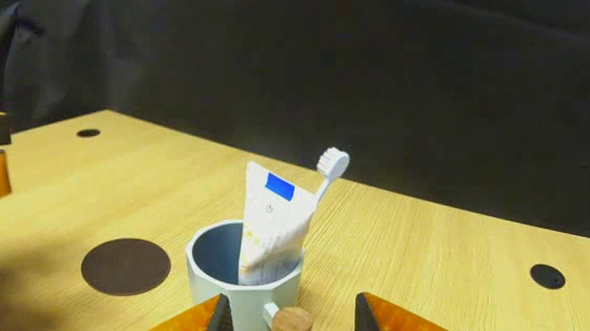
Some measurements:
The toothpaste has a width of 0.034 meters.
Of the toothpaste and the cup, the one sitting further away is the cup.
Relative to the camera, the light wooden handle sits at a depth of 0.161 meters.
